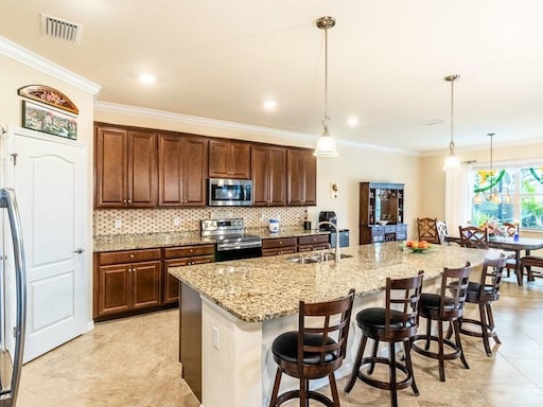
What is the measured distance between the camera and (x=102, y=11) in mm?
2139

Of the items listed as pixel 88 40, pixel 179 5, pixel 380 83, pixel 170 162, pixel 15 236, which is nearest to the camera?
pixel 15 236

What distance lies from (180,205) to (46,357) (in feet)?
7.47

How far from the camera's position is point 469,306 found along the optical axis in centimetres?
361

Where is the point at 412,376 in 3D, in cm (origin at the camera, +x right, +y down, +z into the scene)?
(102, 126, 237)

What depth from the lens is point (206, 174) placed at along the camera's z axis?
4.70 m

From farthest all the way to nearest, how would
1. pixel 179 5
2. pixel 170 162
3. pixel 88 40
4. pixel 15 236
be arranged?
pixel 170 162 > pixel 88 40 > pixel 179 5 > pixel 15 236

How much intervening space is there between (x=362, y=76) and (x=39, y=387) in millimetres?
3933

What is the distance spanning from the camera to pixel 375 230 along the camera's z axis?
22.6 feet

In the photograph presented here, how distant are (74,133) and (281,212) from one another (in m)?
3.66

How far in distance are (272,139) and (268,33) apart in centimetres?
336

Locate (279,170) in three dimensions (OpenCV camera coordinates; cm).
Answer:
(13, -57, 550)

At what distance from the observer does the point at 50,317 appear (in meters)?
2.96

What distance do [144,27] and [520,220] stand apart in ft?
25.5

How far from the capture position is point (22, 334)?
4.11 feet

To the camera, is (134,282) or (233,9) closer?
(233,9)

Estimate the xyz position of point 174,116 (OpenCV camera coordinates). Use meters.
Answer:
(-1.43, -1.29, 4.68)

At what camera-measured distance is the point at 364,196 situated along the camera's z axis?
7.05m

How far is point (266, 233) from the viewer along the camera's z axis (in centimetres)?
538

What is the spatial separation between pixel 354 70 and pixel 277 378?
2.78m

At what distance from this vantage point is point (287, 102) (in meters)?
4.16

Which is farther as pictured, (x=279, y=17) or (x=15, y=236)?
(x=279, y=17)

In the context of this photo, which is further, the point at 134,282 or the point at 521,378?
the point at 134,282
